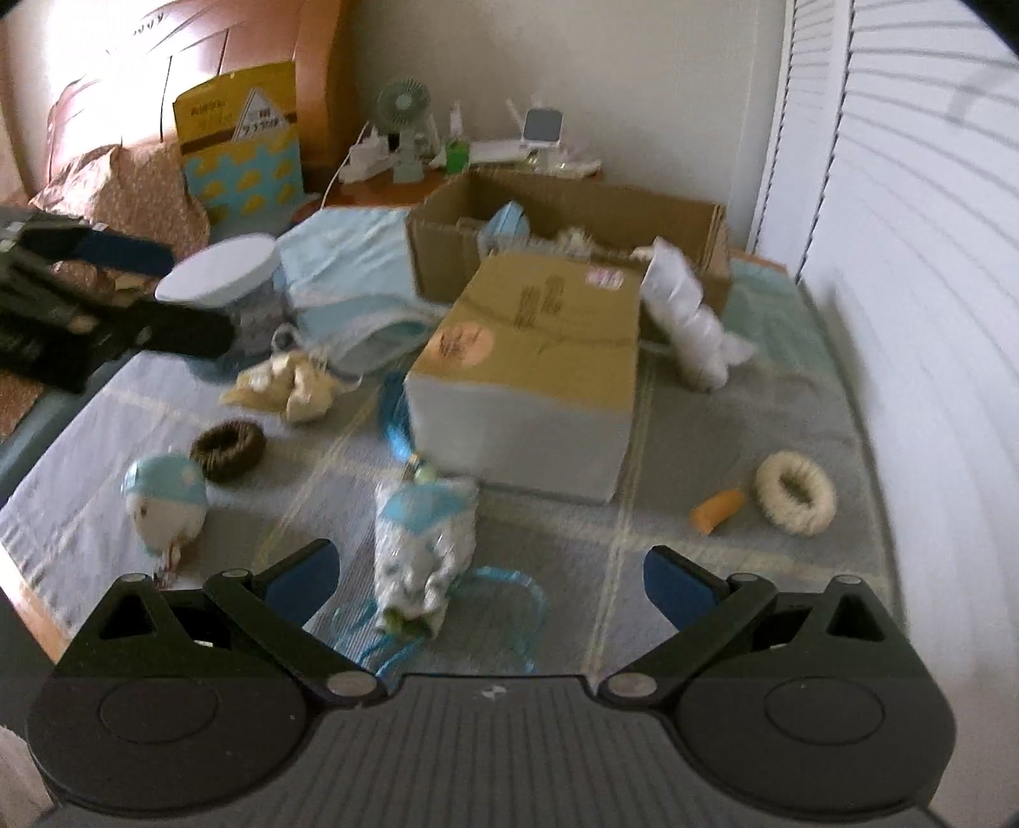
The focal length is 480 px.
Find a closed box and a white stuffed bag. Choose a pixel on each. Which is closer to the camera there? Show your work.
Closed box: at (535, 357), depth ≈ 19.8 cm
White stuffed bag: at (688, 319), depth ≈ 24.7 cm
Depths: 19.8 < 24.7
Closer to the camera: closed box
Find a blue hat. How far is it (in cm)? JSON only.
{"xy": [166, 504], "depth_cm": 17.9}
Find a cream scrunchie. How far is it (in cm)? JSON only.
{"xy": [797, 491], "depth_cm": 20.7}
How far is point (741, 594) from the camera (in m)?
0.08
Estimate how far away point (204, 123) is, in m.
0.61
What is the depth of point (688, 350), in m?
0.25
